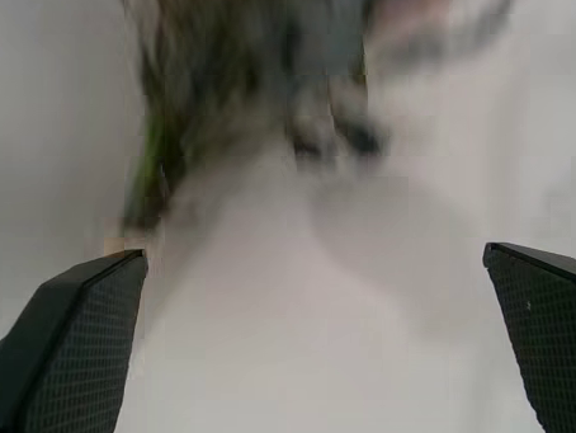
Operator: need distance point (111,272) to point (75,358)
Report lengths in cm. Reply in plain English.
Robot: Roughly 2 cm in a straight line.
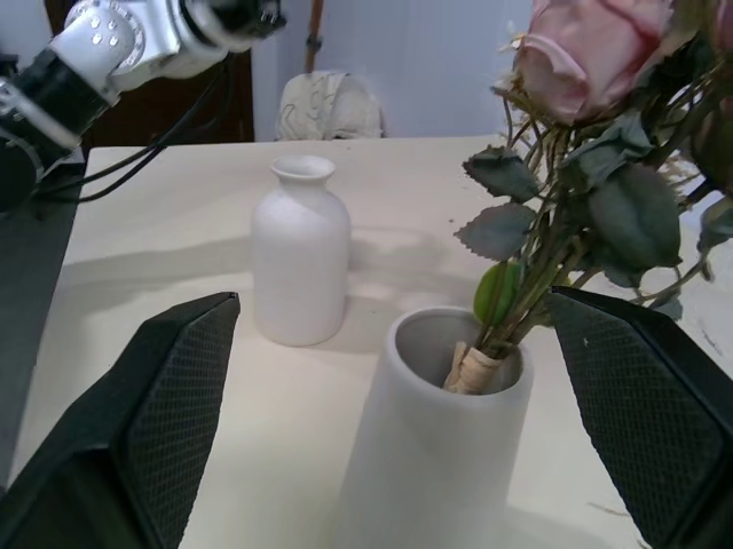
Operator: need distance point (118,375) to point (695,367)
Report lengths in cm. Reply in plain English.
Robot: Roughly 8 cm in a straight line.
